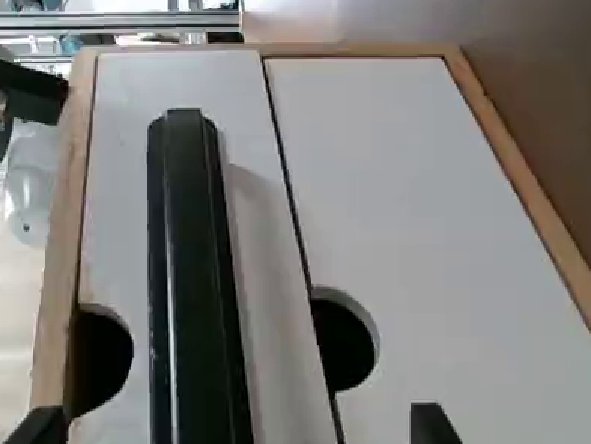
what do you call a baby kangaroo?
a joey

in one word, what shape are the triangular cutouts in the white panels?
rounded

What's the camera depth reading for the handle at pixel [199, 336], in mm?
164 mm

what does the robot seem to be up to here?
it seems to be reaching toward a wooden unit with white panels, maybe to open or move one of them.

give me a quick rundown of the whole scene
the camera looks closely at two white panels set in a light wood frame, with dark openings cut into them. a long black bar runs along the left panel, and dark gripper parts poke in at the bottom edge. there's a brown surface on the right and some metal rails and clutter at the top left.

